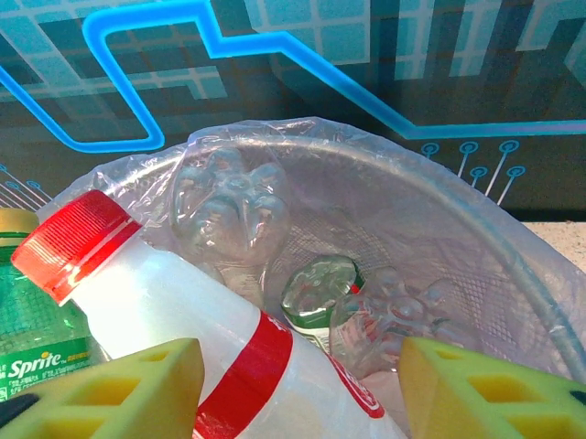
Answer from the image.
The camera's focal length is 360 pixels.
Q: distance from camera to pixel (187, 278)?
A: 10.6 centimeters
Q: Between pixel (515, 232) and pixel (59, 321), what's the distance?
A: 19.1 centimeters
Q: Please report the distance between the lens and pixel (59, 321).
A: 15.4 centimeters
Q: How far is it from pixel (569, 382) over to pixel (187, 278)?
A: 9.3 centimeters
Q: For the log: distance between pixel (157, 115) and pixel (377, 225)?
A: 27.0 centimeters
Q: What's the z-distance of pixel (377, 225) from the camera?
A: 19.8 centimeters
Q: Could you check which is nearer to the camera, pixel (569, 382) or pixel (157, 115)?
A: pixel (569, 382)
